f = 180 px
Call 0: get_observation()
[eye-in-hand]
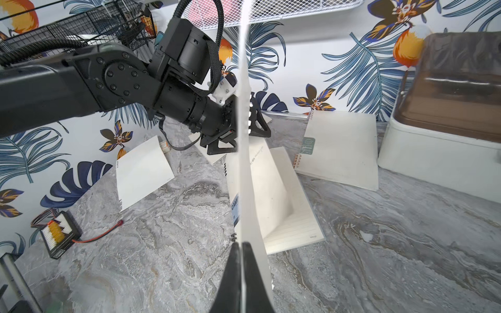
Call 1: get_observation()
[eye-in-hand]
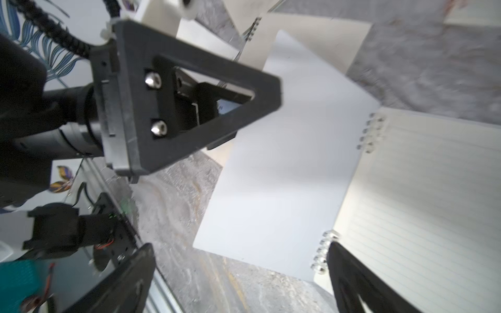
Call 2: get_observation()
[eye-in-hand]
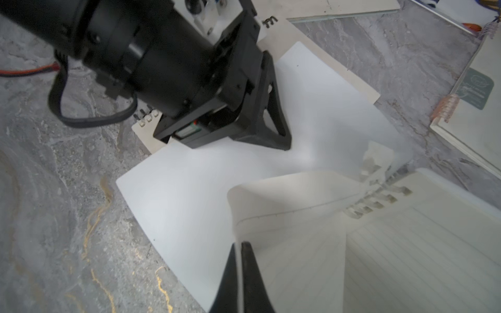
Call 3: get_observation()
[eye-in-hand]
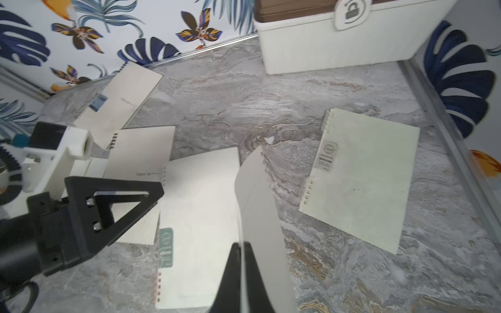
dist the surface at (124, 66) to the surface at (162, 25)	21 centimeters
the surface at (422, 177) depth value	31 centimeters
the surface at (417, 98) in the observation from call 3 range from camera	36 centimeters
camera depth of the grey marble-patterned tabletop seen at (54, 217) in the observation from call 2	18 centimeters
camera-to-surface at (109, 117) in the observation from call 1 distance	9 centimeters
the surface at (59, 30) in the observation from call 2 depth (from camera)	8 centimeters
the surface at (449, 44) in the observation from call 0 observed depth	33 centimeters
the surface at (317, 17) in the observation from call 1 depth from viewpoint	28 centimeters
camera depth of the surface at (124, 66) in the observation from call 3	61 centimeters
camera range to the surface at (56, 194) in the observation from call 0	60 centimeters
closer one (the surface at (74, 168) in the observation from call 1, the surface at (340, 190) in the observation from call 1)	the surface at (340, 190) in the observation from call 1
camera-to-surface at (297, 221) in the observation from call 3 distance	32 centimeters
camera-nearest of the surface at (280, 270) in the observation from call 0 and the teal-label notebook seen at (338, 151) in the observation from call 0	the surface at (280, 270) in the observation from call 0
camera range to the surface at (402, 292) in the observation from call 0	28 centimeters
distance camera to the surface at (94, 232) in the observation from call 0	49 centimeters
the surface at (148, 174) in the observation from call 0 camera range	59 centimeters
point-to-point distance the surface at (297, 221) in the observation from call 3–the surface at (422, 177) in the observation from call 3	23 centimeters
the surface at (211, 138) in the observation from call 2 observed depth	13 centimeters
